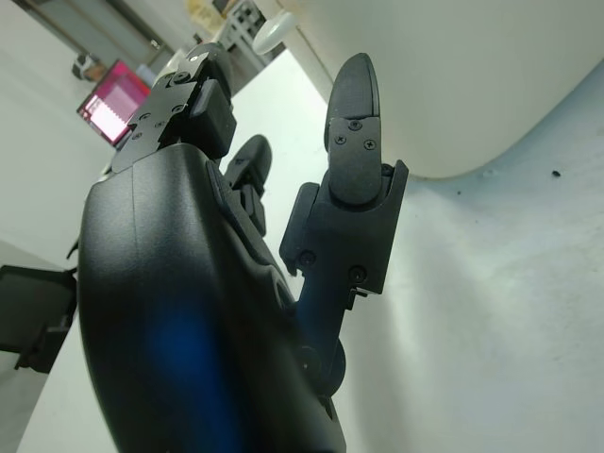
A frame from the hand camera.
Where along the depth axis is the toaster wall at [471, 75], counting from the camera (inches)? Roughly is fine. 5
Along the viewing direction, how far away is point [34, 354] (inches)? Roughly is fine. 41
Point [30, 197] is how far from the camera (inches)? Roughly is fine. 73
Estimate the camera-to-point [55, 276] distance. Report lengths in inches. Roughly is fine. 51
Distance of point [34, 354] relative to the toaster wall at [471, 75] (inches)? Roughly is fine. 60
